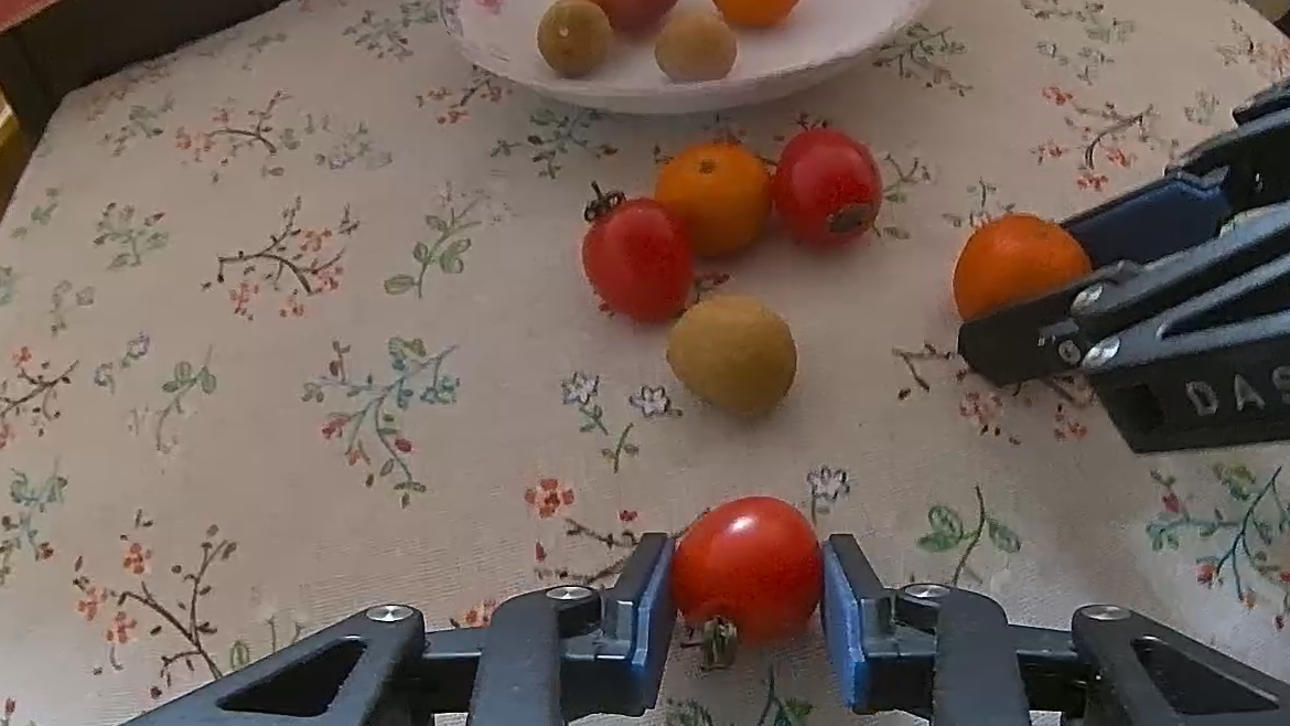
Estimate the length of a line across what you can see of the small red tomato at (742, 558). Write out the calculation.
Physical size: about 2.6 cm
Edges: (724, 502), (770, 644)
Size in the image = sqrt((770 - 724)^2 + (644 - 502)^2) = 149 px
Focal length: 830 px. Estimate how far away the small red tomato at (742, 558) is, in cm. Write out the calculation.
Distance = focal length * physical size / size in the image = 830 * 2.6 / 149 = 14.5 cm
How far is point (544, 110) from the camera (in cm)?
26.7
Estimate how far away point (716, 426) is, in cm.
19.2
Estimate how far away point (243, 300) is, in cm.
21.9
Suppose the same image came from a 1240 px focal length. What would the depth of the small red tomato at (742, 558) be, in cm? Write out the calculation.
Distance = focal length * physical size / size in the image = 1240 * 2.6 / 149 = 21.6 cm
